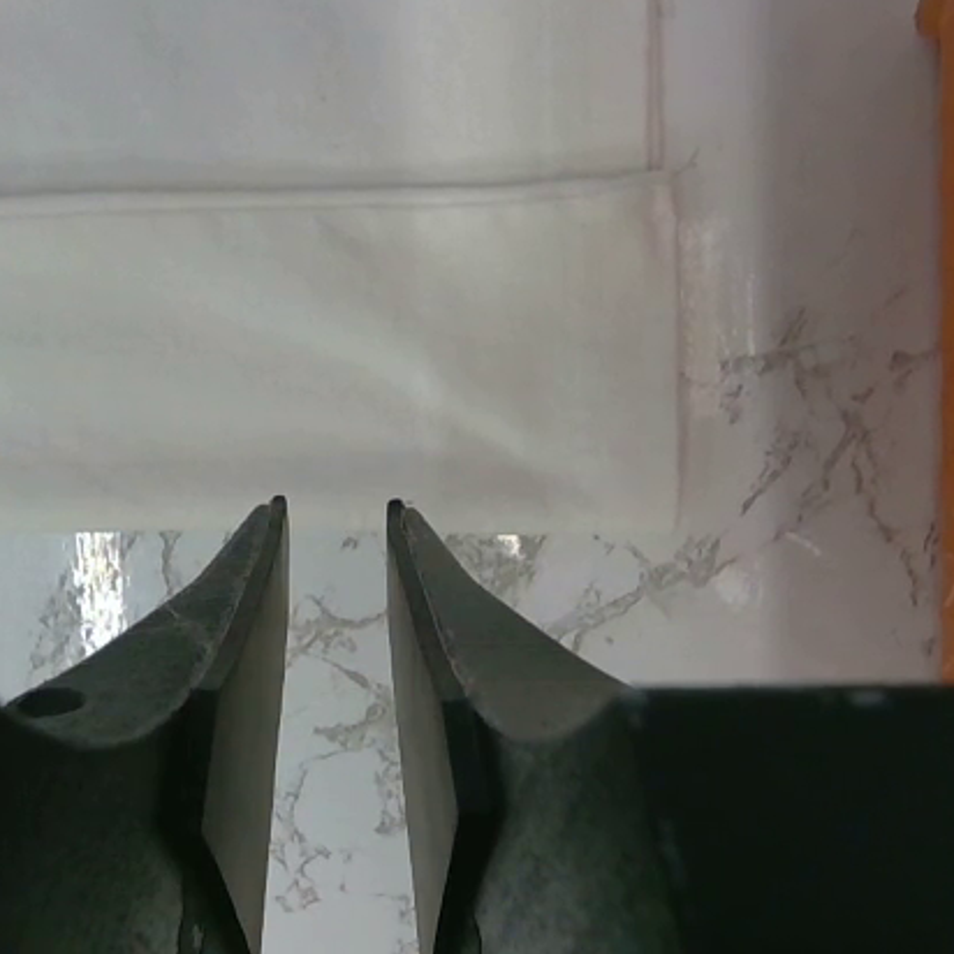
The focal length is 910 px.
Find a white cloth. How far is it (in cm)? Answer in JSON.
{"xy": [59, 360], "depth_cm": 23.7}
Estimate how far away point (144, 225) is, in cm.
23.1
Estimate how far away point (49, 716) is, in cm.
7.1
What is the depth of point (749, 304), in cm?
22.8
